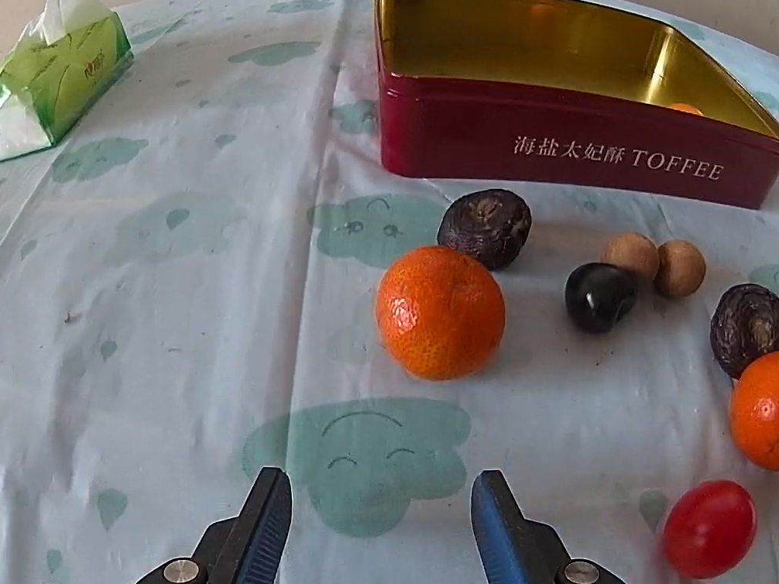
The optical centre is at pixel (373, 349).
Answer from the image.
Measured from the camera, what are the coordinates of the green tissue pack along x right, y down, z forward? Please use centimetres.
-22.2, -21.3, 23.6
